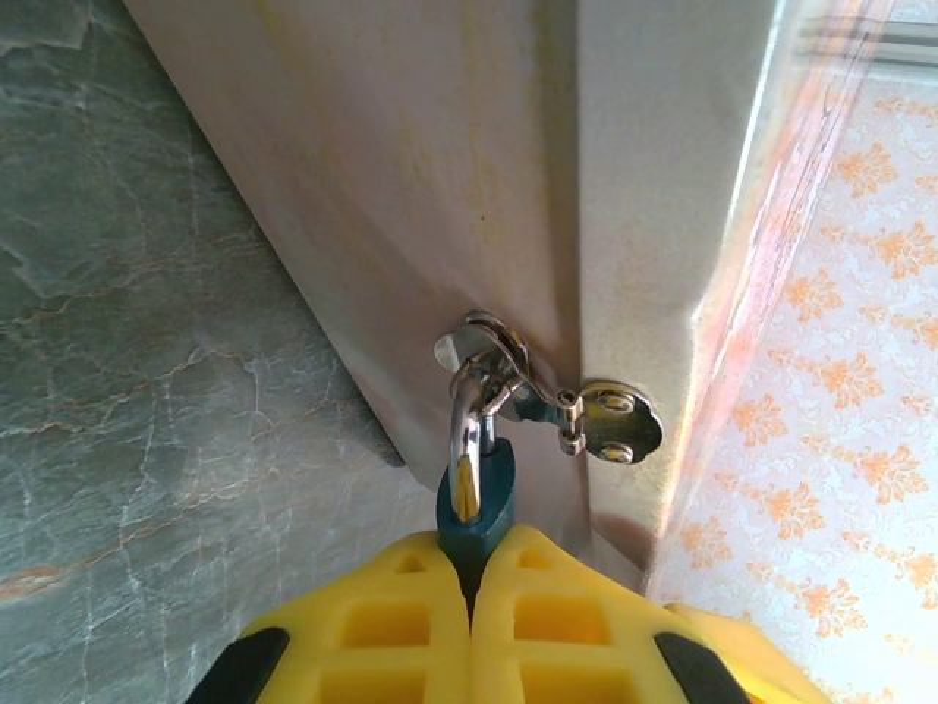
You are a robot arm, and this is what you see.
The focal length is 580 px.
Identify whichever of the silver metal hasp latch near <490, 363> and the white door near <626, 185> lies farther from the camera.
The silver metal hasp latch.

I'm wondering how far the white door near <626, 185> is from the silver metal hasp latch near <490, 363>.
Approximately 3.6 centimetres.

